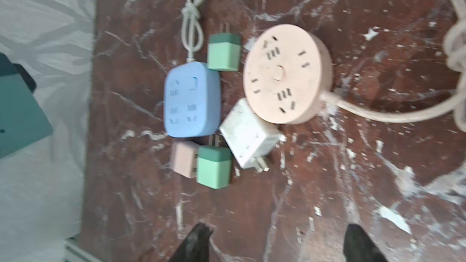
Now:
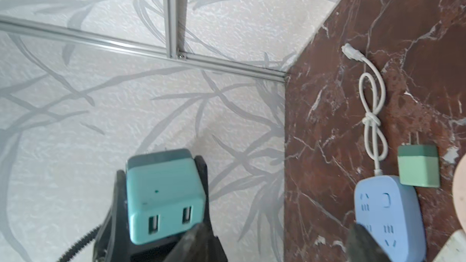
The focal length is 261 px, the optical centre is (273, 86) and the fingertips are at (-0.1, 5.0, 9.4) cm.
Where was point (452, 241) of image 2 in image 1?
[237, 106]
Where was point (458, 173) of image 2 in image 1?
[250, 54]
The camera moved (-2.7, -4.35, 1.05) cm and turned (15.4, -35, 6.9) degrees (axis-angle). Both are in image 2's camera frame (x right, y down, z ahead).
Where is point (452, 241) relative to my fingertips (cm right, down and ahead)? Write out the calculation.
In image 1: (237, 106)
Lens distortion: small, but non-square pixels can throw off triangulation
Depth by eye ~ 24.9 cm
Right of the camera ~ 17.2 cm
Down from the camera ~ 13.8 cm
From the fingertips = (right, down, depth) - fingertips = (17.2, 13.8, 24.9) - (-0.1, 5.0, 9.4) = (17.3, 8.8, 15.5) cm
Between the fingers? no
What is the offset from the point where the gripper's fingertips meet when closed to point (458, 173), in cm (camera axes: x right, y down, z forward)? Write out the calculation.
In image 1: (250, 54)
Lens distortion: small, but non-square pixels can throw off triangulation
Depth by eye ~ 25.6 cm
Right of the camera ~ 18.2 cm
Down from the camera ~ 8.0 cm
From the fingertips = (right, down, depth) - fingertips = (18.2, 8.0, 25.6) - (-0.1, 5.0, 9.4) = (18.3, 3.0, 16.2) cm
Between the fingers? no
